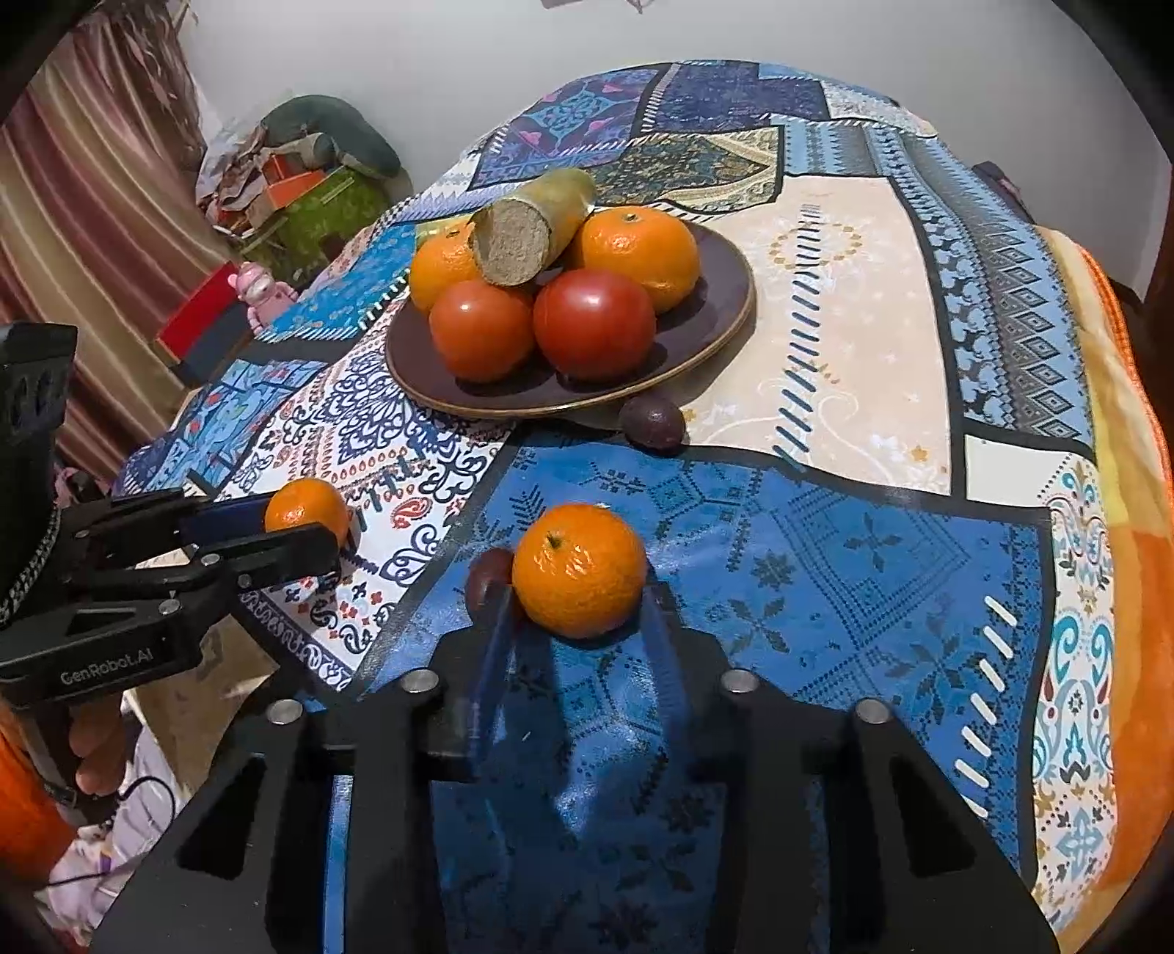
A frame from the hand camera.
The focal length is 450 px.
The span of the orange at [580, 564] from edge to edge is 3.4 centimetres.
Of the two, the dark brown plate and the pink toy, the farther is the pink toy.
